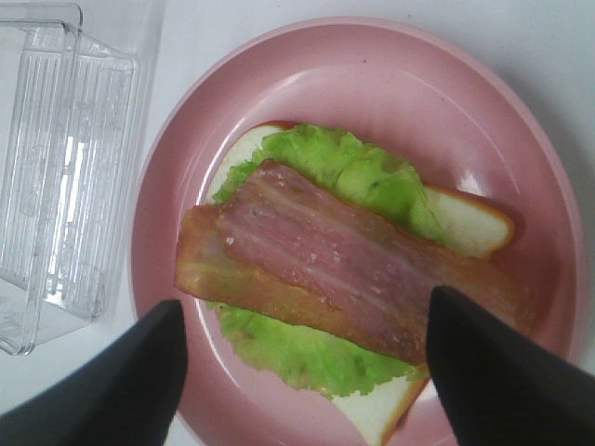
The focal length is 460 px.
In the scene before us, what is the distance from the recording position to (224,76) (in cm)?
22.5

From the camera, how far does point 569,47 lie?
182mm

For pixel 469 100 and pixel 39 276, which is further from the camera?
pixel 39 276

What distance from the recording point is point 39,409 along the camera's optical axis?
7.2 cm

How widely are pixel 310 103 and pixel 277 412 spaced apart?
15.1cm

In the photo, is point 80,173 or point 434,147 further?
point 80,173

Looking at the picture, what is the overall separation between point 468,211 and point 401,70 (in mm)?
68

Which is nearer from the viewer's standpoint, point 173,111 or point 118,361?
point 118,361

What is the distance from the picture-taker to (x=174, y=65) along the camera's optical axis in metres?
0.276

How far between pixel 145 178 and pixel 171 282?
0.058 meters

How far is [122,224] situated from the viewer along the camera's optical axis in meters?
0.294

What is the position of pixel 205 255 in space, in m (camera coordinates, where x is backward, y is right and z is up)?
(-0.220, -0.043, -0.024)

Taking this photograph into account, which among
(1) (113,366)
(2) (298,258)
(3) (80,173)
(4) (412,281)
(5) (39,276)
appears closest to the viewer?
(1) (113,366)

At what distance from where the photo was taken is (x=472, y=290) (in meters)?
0.160

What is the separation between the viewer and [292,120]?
23.0cm

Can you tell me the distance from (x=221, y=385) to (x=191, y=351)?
2.4 centimetres

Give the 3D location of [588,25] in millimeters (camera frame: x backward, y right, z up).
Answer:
(-179, 112, 69)

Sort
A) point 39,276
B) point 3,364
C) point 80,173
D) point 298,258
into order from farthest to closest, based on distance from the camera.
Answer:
point 3,364
point 80,173
point 39,276
point 298,258

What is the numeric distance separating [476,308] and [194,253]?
14.8cm

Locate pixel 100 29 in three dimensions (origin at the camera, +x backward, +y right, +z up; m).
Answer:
(-0.306, -0.128, 0.115)

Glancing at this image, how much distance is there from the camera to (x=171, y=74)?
278 millimetres

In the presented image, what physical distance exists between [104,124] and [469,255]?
237 millimetres

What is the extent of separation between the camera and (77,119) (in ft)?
1.025
